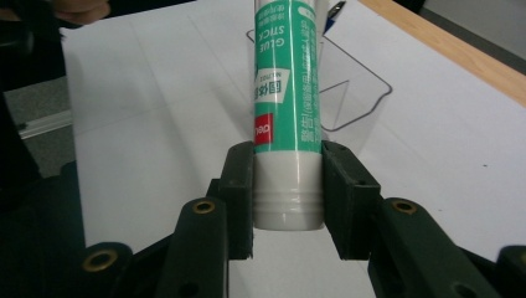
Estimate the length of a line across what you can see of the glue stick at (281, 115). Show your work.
True span: about 2.3 cm
Edge pixels: (254, 115), (319, 115)
Span in pixels = 319 - 254 = 65 px
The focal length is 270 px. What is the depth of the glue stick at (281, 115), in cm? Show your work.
Depth = focal length * true span / span in pixels = 270 * 2.3 / 65 = 9.6 cm
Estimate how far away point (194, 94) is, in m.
0.346
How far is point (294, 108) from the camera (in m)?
0.093
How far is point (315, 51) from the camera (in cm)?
10.6
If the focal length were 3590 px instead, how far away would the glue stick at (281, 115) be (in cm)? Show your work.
Depth = focal length * true span / span in pixels = 3590 * 2.3 / 65 = 127.0 cm
